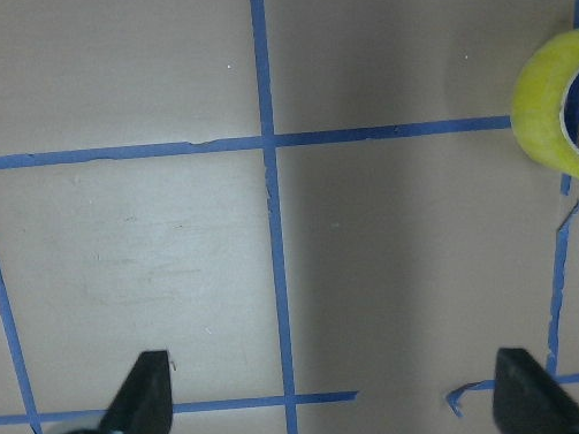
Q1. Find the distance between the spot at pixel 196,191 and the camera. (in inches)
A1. 16.8 inches

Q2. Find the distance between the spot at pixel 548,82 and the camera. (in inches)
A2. 14.7 inches

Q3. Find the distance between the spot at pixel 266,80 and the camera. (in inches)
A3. 16.1 inches

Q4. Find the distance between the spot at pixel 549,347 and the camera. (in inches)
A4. 18.1 inches

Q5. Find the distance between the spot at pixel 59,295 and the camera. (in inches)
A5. 17.4 inches

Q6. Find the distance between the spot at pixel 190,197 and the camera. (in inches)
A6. 16.8 inches

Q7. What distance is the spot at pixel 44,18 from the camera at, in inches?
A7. 15.6 inches

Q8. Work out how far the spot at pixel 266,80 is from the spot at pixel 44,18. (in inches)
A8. 6.6 inches

